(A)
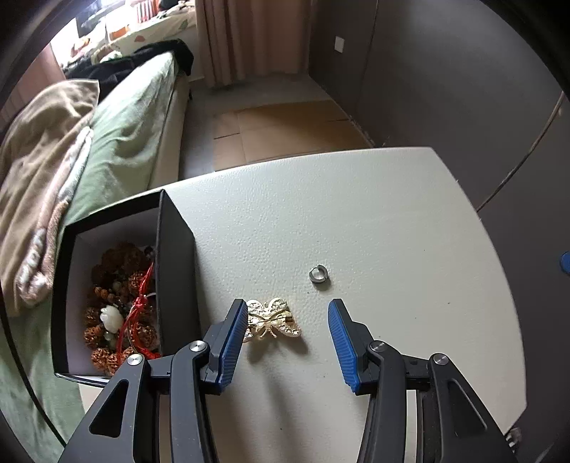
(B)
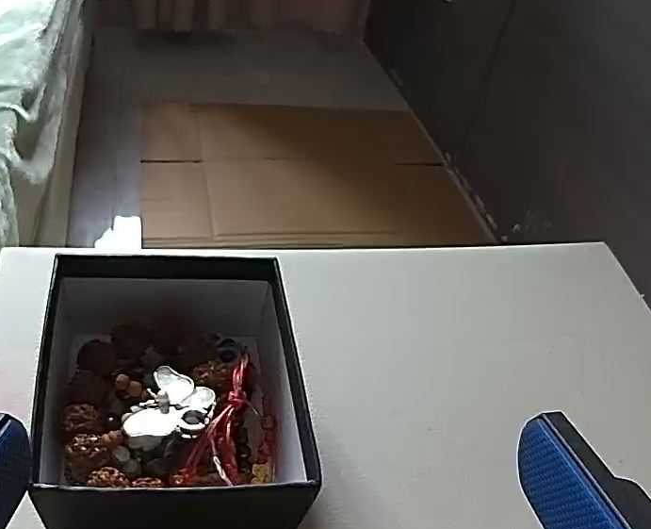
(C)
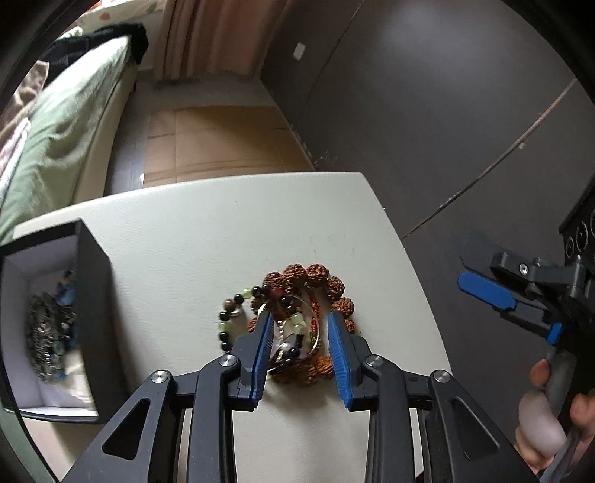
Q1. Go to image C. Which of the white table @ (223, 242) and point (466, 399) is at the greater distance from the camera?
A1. Between the white table @ (223, 242) and point (466, 399), the object deeper in the scene is the white table @ (223, 242).

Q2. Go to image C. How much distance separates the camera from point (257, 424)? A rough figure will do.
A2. The distance from the camera to point (257, 424) is 0.13 m.

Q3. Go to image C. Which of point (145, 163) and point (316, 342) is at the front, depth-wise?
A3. Comparing how far point (145, 163) and point (316, 342) are from the camera, the nearer is point (316, 342).

